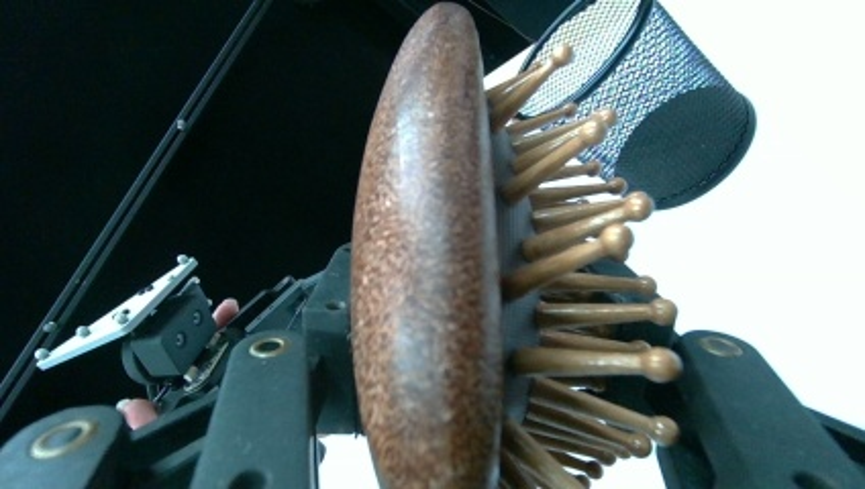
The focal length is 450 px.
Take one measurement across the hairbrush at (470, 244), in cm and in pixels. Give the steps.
True span ~ 3.9 cm
Endpoints: (353, 244), (629, 244)
Apparent span = 629 - 353 = 276 px
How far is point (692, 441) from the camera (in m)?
0.064
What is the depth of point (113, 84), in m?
1.059
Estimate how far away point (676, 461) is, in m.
0.064
